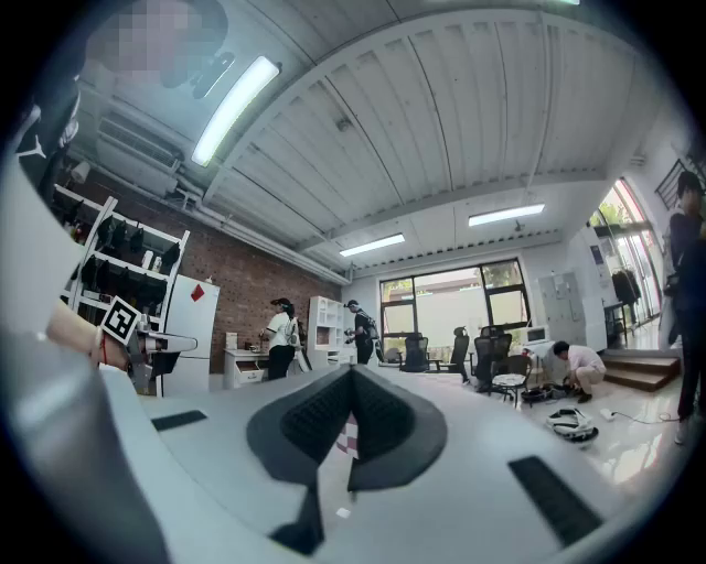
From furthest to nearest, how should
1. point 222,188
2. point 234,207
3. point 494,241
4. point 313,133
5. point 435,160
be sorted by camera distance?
point 494,241, point 234,207, point 222,188, point 435,160, point 313,133

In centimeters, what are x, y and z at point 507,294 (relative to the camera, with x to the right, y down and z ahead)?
(351.7, 27.8, 304.3)

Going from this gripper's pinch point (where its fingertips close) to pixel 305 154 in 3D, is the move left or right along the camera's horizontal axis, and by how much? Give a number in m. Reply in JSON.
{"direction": "left", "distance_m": 0.579}

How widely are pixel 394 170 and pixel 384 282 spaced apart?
3265 mm

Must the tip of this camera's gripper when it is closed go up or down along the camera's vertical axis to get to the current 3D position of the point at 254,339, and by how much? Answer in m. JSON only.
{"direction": "down", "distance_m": 0.953}

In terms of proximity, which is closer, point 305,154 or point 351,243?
point 305,154

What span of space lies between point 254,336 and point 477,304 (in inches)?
185.04

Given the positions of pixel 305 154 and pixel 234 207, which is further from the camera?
pixel 234 207

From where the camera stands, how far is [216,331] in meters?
2.040

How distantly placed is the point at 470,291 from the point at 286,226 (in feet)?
14.100

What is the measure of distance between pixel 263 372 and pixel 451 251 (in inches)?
172.77

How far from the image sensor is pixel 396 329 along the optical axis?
4214mm

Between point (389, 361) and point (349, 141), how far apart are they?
421.5 centimetres

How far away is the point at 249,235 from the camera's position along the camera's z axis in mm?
2459

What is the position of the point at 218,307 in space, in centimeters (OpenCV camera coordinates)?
(-212.0, 39.2, 213.5)

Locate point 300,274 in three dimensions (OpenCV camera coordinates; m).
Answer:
(-1.273, -0.180, 3.719)

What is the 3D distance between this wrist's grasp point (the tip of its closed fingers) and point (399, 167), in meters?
2.277

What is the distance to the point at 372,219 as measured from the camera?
8.492 feet

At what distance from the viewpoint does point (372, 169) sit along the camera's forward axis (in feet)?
5.920

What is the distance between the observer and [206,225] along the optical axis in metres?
2.069

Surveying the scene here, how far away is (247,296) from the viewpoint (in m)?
2.596

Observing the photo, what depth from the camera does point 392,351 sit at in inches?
146.68

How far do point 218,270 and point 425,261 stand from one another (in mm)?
4248

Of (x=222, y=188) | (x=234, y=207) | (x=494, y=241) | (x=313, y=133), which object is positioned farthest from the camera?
(x=494, y=241)

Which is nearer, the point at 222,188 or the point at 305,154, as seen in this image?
the point at 305,154

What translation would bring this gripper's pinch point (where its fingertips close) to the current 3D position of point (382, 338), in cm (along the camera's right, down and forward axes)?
(71.7, 145.8, 419.5)

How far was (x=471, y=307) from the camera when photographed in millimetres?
3414
